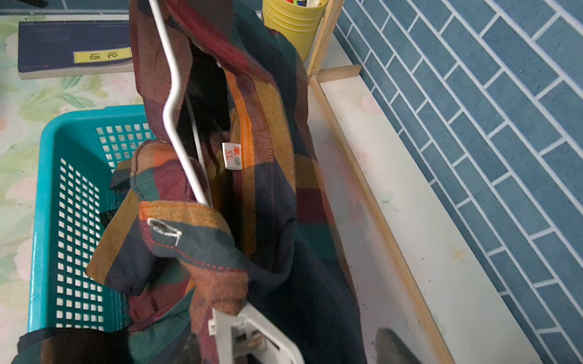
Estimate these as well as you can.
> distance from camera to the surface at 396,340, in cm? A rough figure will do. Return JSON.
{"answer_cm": 8}
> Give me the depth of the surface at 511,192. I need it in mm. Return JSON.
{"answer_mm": 476}
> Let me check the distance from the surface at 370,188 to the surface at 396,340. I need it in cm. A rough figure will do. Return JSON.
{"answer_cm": 48}
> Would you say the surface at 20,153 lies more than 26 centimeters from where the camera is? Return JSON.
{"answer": true}
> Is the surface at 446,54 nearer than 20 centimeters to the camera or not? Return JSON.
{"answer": false}
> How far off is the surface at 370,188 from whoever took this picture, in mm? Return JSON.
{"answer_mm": 551}
